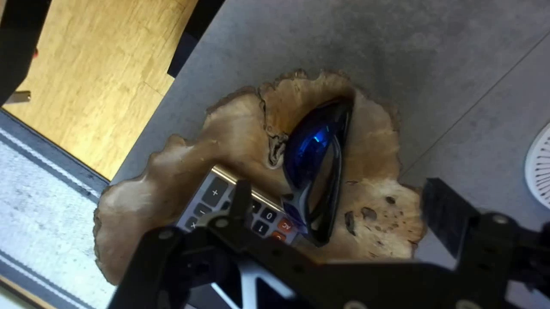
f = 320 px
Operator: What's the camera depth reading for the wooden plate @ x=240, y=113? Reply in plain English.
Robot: From where the picture was taken, the wooden plate @ x=240, y=113 is about 10.0 inches away.
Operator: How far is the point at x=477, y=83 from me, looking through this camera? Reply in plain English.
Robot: In this image, the depth of the point at x=477, y=83 is roughly 10.7 inches.
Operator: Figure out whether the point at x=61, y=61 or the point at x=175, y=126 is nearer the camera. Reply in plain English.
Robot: Comparing how far the point at x=175, y=126 and the point at x=61, y=61 are from the camera, the nearer is the point at x=175, y=126.
